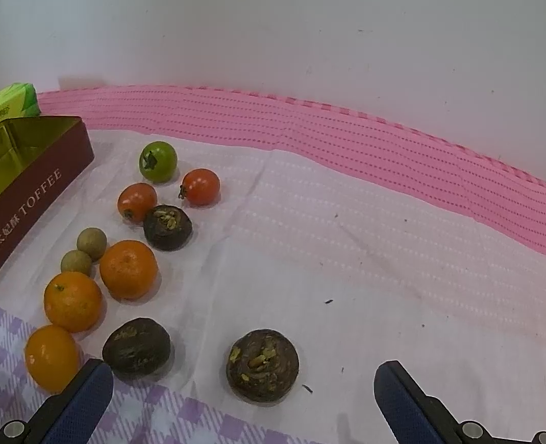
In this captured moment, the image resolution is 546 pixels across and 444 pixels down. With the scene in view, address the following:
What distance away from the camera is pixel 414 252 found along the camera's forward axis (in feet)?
0.833

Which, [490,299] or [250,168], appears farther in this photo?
[250,168]

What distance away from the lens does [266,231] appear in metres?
0.245

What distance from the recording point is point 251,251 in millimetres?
229

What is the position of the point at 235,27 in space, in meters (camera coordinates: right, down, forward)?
(-0.044, -0.273, 0.377)

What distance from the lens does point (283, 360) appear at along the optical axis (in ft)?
0.517

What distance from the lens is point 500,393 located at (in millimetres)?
167

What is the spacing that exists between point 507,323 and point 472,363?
67mm

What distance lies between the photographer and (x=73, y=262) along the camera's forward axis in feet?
0.614

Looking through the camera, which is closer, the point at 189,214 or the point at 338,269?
the point at 338,269

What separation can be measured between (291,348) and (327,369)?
3.3 centimetres

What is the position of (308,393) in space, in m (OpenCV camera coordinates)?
(0.023, 0.100, 0.165)

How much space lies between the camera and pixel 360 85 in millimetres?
399

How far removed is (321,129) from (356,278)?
0.729 feet

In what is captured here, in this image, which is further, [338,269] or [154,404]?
[338,269]

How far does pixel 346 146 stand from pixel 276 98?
132 mm

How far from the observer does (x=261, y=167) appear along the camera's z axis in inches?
12.06
